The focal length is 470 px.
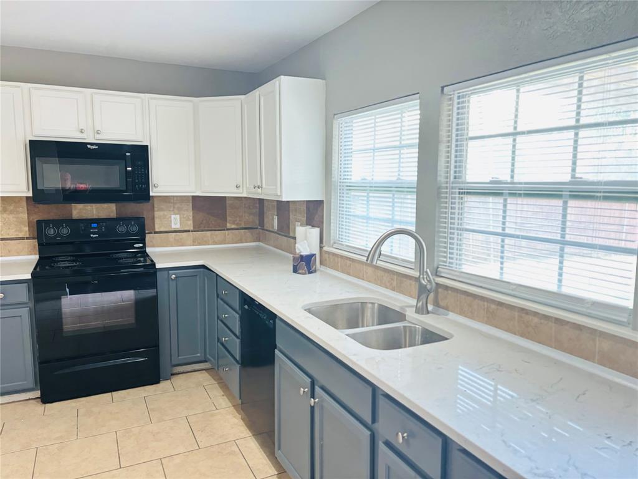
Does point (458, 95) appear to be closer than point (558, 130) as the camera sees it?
No

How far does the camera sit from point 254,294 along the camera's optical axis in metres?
2.50

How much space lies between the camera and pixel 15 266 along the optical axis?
3.23 m

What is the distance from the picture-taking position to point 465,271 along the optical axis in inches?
80.4

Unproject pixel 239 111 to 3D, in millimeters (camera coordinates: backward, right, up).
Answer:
(-3639, -620, 994)

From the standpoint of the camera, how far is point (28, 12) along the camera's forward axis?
264 cm

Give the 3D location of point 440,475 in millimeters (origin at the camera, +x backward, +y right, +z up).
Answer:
(-1243, 323, -629)

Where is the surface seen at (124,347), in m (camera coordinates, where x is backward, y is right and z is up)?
(-3.26, -1.36, -0.76)

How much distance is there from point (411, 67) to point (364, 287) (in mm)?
1189

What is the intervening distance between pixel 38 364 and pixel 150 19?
2.30m

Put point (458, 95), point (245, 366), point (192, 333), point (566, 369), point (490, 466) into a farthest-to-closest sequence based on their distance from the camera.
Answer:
point (192, 333), point (245, 366), point (458, 95), point (566, 369), point (490, 466)

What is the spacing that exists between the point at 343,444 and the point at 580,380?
2.73ft

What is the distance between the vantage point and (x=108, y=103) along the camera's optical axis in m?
3.38

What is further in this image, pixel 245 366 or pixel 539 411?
pixel 245 366

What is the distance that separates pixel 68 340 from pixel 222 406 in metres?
1.11

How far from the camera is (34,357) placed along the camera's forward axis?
10.1 feet

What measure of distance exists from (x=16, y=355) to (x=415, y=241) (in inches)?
106

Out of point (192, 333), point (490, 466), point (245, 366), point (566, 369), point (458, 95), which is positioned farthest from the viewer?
point (192, 333)

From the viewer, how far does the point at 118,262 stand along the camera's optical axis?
3.32m

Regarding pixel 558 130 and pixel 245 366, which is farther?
pixel 245 366

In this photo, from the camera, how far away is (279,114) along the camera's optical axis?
2.95 m

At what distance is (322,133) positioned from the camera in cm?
304

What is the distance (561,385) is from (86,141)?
10.8ft
